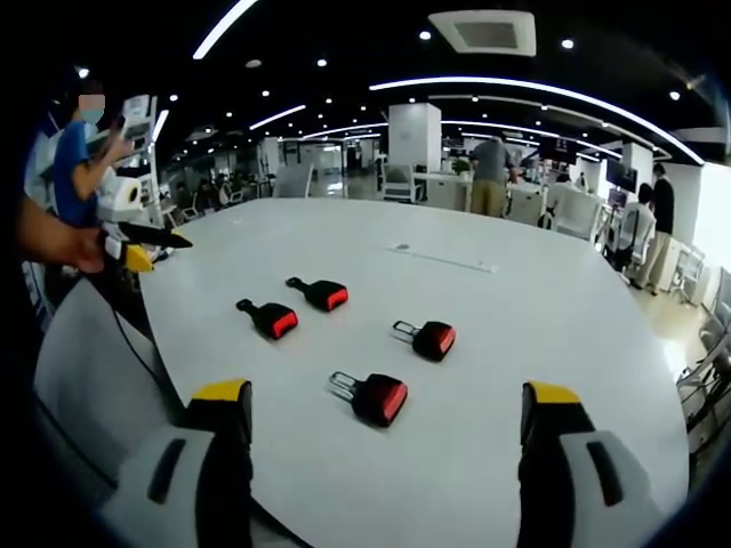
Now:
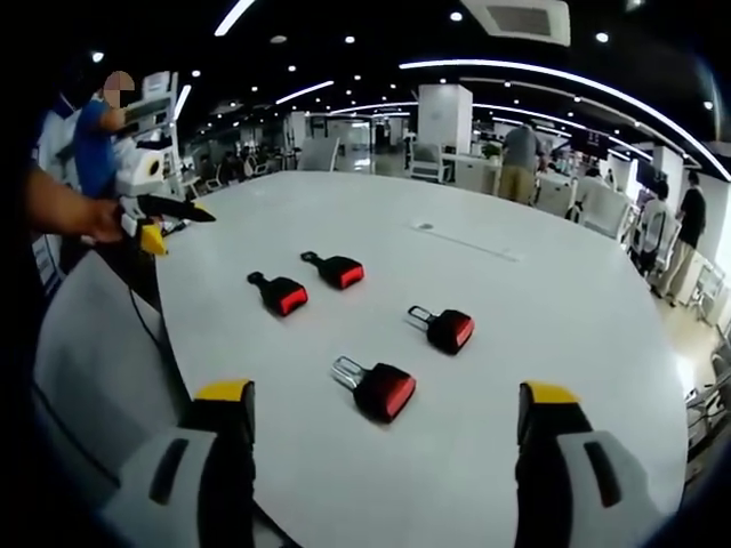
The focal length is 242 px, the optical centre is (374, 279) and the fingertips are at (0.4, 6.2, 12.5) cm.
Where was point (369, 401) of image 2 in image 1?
[366, 409]
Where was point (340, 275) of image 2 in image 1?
[327, 298]
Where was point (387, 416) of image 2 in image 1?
[385, 420]
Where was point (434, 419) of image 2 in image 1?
[428, 422]
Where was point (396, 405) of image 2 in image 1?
[392, 410]
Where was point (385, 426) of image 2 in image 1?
[383, 430]
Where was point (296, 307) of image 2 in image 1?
[287, 330]
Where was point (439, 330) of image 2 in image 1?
[423, 341]
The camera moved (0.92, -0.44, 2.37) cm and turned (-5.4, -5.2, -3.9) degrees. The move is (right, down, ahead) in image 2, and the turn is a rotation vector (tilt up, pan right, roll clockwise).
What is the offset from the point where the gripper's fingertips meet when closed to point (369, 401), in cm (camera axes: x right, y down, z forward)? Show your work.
Same point in image 1: (366, 409)
Lens distortion: too large to triangulate
Depth by eye ≈ 20.1 cm
Right of the camera ≈ -0.4 cm
Down from the camera ≈ 11.3 cm
From the fingertips = (right, down, depth) - fingertips = (-0.4, 11.3, 20.1) - (0.4, 6.2, 12.5) = (-0.8, 5.1, 7.6) cm
Between the fingers? no
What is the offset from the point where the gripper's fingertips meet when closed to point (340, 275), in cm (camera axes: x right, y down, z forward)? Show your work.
Same point in image 1: (327, 298)
Lens distortion: small
Corrected for the turn = (327, 298) rotated by (5.4, 5.2, 3.9) degrees = (349, 273)
Parallax in x = 349 - 340 = 9 px, too small to triangulate
Depth by eye ≈ 36.5 cm
Right of the camera = (x - centre x) · depth / focal length = (340 - 374) · 36.5 / 242 = -5.1 cm
Down from the camera = (y - centre y) · depth / focal length = (275 - 279) · 36.5 / 242 = -0.6 cm
From the fingertips = (right, down, depth) - fingertips = (-5.1, -0.6, 36.5) - (0.4, 6.2, 12.5) = (-5.5, -6.8, 24.0) cm
Between the fingers? no
